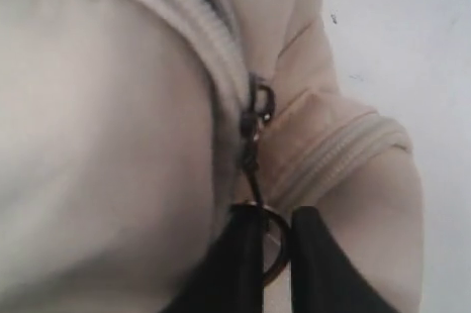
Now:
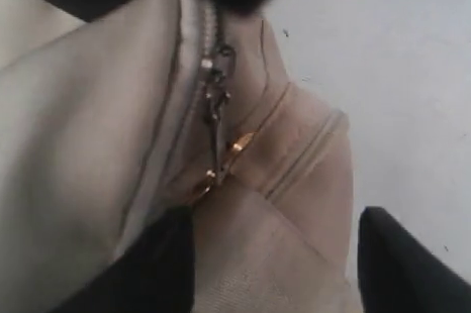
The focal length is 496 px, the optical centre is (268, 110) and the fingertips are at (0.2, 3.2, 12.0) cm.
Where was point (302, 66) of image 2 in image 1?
[351, 61]
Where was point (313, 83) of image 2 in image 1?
[364, 82]
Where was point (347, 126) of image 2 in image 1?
[408, 146]
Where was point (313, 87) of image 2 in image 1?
[365, 92]
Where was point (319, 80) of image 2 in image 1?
[371, 78]
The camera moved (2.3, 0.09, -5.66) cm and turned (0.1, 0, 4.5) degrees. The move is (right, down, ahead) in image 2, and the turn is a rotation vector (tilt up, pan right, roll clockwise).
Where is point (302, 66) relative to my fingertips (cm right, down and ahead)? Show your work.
In image 1: (351, 61)
Lens distortion: small
With the camera's turn undone = (351, 61) rotated by (-0.1, 0, -4.5) degrees = (347, 56)
Shift in x = 347 - 302 = 45 px
Pixels from centre = 347 - 268 = 79 px
Depth = (focal length * move right - pixels from centre * move ahead) / shift = (496 * 2.3 - 79 * (-5.66)) / 45 = (1140.8 - (-447.14)) / 45 = 1587.94 / 45 = 35.3 cm
Right of the camera = (x - centre x) * depth / focal length = (302 - 268) * 35.3 / 496 = 2.4 cm
Down from the camera = (y - centre y) * depth / focal length = (66 - 110) * 35.3 / 496 = -3.1 cm
Offset = (right, down, depth) - fingertips = (2.4, -3.1, 35.3) - (0.2, 3.2, 12.0) = (2.2, -6.3, 23.3) cm
Would the fingertips close on that exact spot? no
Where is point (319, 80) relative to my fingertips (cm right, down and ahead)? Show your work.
In image 1: (371, 78)
Lens distortion: small
With the camera's turn undone = (371, 78) rotated by (-0.1, 0, -4.5) degrees = (368, 71)
Shift in x = 368 - 319 = 49 px
Pixels from centre = 368 - 268 = 100 px
Depth = (focal length * move right - pixels from centre * move ahead) / shift = (496 * 2.3 - 100 * (-5.66)) / 49 = (1140.8 - (-566)) / 49 = 1706.8 / 49 = 34.8 cm
Right of the camera = (x - centre x) * depth / focal length = (319 - 268) * 34.8 / 496 = 3.6 cm
Down from the camera = (y - centre y) * depth / focal length = (80 - 110) * 34.8 / 496 = -2.1 cm
Offset = (right, down, depth) - fingertips = (3.6, -2.1, 34.8) - (0.2, 3.2, 12.0) = (3.4, -5.3, 22.8) cm
Would the fingertips close on that exact spot? no
